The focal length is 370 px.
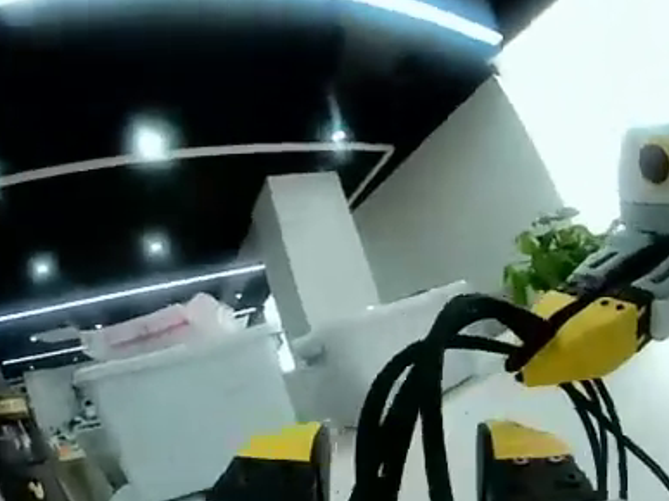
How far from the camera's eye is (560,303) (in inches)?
5.71

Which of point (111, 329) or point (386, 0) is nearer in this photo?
point (111, 329)

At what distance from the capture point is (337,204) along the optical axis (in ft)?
11.449

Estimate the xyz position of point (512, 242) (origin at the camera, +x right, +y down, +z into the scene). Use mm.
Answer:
(1475, -65, 2781)

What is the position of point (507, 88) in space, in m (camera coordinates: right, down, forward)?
(1.415, -1.395, 2.625)

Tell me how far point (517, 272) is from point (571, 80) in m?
2.135

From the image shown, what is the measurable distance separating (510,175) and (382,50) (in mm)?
1466

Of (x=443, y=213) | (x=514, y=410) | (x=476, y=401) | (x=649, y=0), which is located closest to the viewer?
(x=514, y=410)

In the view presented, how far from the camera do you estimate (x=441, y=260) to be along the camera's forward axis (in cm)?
357.8

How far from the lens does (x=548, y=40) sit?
2148 millimetres

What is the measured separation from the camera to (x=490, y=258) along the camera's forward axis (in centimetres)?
302.2

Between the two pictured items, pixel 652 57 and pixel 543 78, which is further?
pixel 543 78

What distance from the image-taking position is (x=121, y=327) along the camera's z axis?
0.632 m

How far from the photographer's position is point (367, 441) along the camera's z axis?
0.323 feet

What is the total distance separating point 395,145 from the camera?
12.517 feet

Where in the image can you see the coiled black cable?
(412, 432)

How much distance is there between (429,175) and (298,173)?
1334 millimetres

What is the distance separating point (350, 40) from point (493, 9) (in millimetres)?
1196
